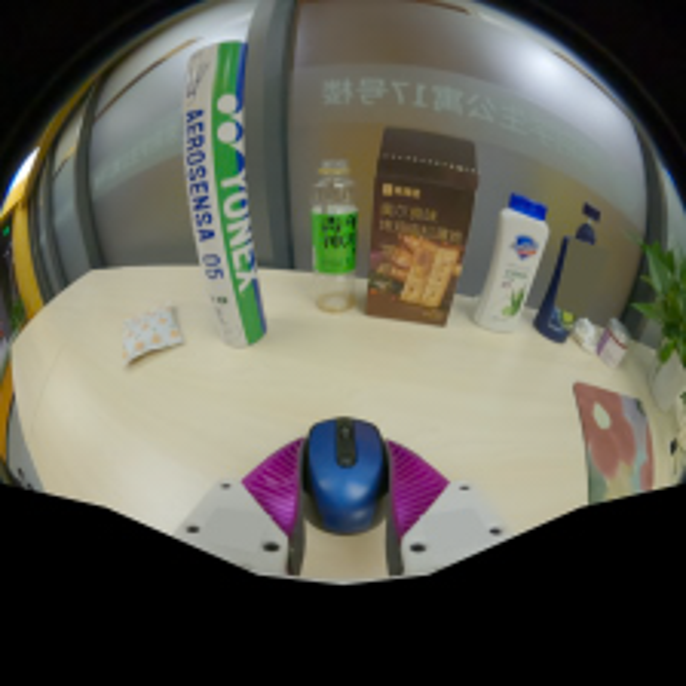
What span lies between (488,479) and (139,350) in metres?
0.44

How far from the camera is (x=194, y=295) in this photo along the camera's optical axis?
434 millimetres

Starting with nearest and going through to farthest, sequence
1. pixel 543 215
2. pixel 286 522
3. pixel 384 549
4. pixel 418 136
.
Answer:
1. pixel 286 522
2. pixel 384 549
3. pixel 418 136
4. pixel 543 215

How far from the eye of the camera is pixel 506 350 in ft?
1.07

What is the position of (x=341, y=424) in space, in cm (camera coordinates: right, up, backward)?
(-0.1, -4.4, -13.9)

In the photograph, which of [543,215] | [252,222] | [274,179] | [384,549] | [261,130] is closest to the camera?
[384,549]

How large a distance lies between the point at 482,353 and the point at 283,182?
47.6 cm

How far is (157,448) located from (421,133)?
1.421 ft

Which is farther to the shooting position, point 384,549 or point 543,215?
point 543,215

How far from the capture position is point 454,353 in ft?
1.06

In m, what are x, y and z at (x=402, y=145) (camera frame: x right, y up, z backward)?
(0.065, 0.214, -0.228)

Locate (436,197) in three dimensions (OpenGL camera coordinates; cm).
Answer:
(10.3, 16.0, -25.3)

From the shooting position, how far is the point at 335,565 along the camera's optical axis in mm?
144

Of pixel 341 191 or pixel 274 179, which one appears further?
pixel 274 179

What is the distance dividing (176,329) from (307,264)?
1.125 feet

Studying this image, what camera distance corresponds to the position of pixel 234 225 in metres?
0.24

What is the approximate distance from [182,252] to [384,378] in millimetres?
702

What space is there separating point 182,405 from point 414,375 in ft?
0.87

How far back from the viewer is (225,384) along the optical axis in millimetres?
279

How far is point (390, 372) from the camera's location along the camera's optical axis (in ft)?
0.98

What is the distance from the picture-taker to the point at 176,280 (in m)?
0.49

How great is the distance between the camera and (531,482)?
0.593ft
